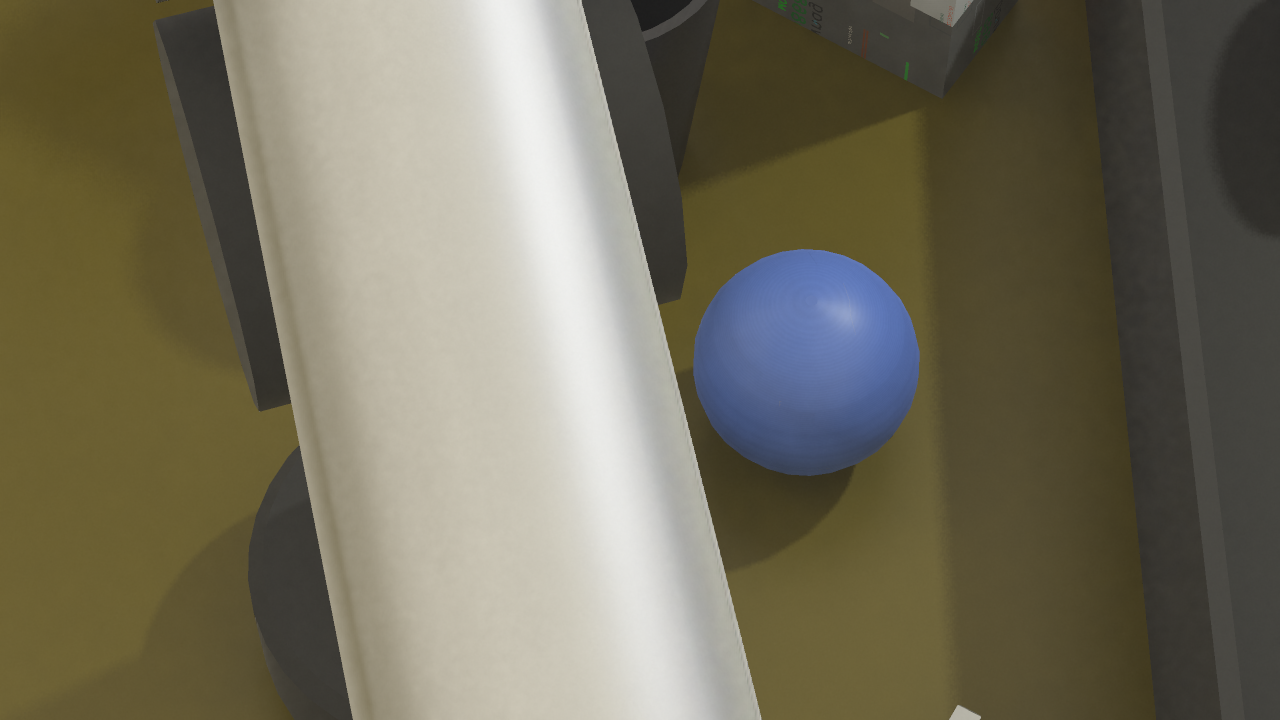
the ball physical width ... 0.055 m
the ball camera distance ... 0.714 m
